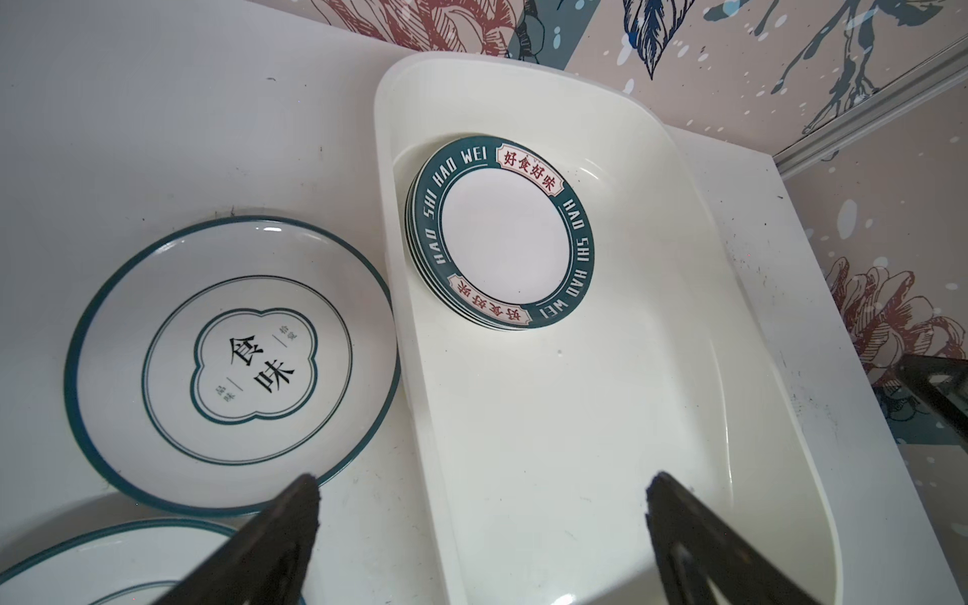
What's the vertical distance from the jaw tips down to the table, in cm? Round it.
18 centimetres
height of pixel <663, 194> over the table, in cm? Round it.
6 centimetres
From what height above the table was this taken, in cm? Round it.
27 centimetres
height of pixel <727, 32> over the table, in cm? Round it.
12 centimetres
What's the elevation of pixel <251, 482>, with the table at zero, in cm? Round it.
0 centimetres
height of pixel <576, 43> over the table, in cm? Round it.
5 centimetres
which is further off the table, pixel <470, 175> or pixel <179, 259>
pixel <470, 175>
